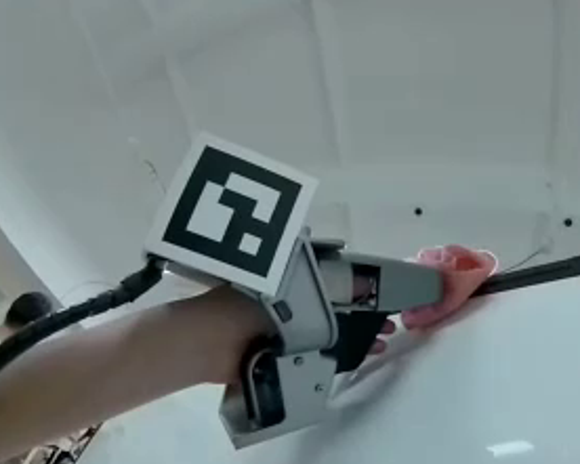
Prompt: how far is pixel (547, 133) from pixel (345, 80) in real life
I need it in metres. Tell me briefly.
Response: Around 1.37 m, point to point.

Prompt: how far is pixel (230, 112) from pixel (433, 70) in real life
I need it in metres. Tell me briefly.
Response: Around 1.71 m, point to point.

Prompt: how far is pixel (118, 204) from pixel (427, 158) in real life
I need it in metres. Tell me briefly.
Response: Around 3.73 m, point to point.

